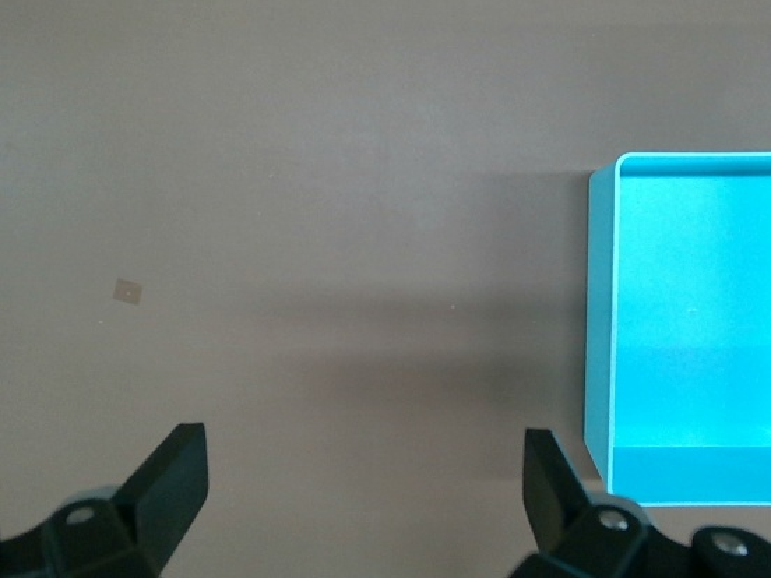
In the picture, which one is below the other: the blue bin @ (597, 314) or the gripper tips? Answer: The gripper tips
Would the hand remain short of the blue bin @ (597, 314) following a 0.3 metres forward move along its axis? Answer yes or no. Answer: Yes
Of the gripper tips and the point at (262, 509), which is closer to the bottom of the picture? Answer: The point at (262, 509)
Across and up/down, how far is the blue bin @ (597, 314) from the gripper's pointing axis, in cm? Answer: 20.3 centimetres right, 5.1 centimetres down
